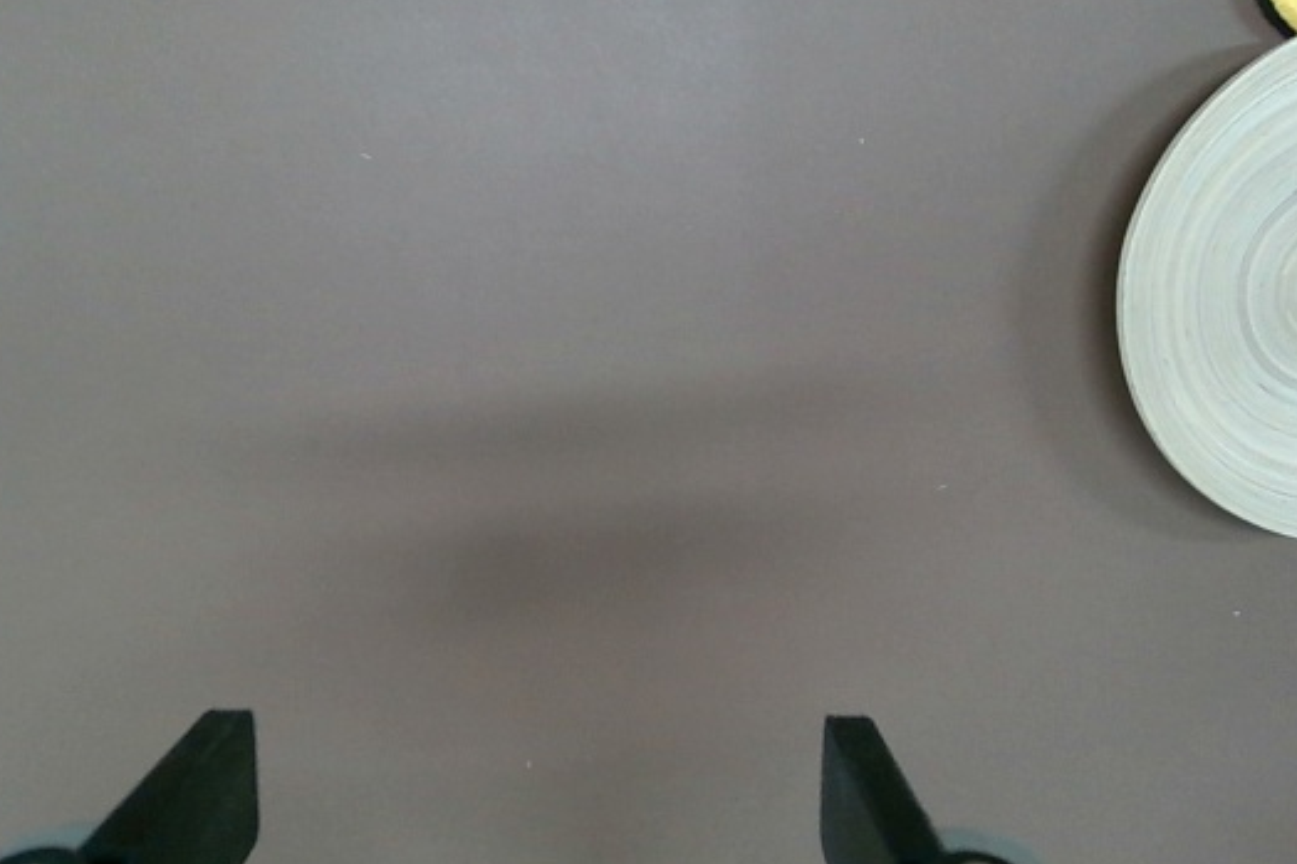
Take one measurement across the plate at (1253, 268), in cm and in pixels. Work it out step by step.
Real span ≈ 25.9 cm
Opposite edges: (1252, 65), (1252, 521)
Apparent span = 521 − 65 = 456 px
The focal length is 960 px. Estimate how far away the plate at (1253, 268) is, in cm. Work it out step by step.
Distance = focal length × real span ÷ apparent span = 960 × 25.9 ÷ 456 = 54.5 cm
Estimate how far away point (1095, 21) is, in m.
0.534
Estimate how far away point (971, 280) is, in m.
0.559
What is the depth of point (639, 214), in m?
0.547
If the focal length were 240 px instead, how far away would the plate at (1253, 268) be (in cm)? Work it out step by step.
Distance = focal length × real span ÷ apparent span = 240 × 25.9 ÷ 456 = 13.6 cm
